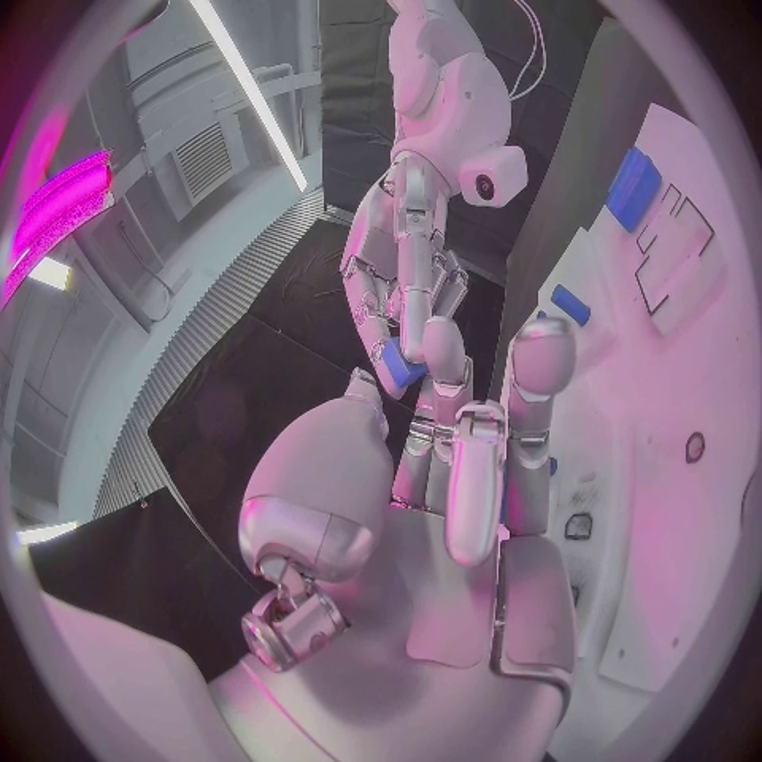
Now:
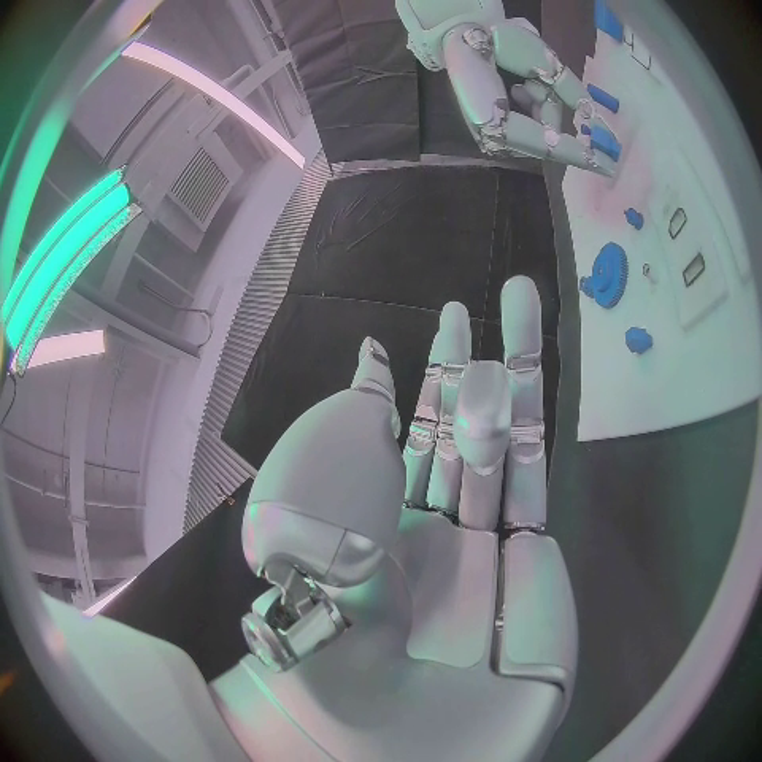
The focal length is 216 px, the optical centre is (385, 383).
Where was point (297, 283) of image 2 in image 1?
[260, 306]
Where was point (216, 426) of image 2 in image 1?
[147, 415]
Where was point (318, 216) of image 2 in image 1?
[299, 249]
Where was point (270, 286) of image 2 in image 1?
[235, 296]
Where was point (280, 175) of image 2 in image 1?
[279, 187]
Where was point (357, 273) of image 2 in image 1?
[316, 326]
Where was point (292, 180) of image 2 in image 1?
[289, 199]
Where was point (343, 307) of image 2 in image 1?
[294, 354]
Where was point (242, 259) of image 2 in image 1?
[218, 253]
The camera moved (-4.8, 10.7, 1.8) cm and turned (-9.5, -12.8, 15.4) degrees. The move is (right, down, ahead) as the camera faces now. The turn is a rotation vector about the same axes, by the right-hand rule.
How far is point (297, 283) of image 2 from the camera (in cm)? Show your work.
Match in image 1: (260, 306)
Lens distortion: too large to triangulate
Depth ≈ 115.1 cm
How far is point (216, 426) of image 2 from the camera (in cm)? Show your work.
Match in image 1: (147, 415)
Lens distortion: too large to triangulate
Depth ≈ 111.1 cm
